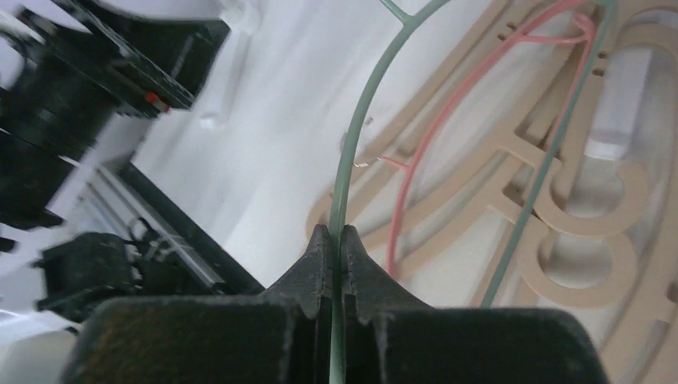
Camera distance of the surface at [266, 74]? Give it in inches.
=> 19.7 inches
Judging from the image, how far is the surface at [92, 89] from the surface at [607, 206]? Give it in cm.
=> 40.9 centimeters
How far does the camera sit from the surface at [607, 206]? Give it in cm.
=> 28.5 centimeters
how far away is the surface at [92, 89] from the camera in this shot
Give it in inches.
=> 9.5 inches
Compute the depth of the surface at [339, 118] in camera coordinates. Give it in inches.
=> 16.8 inches
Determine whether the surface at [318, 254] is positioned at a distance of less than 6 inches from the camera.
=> Yes
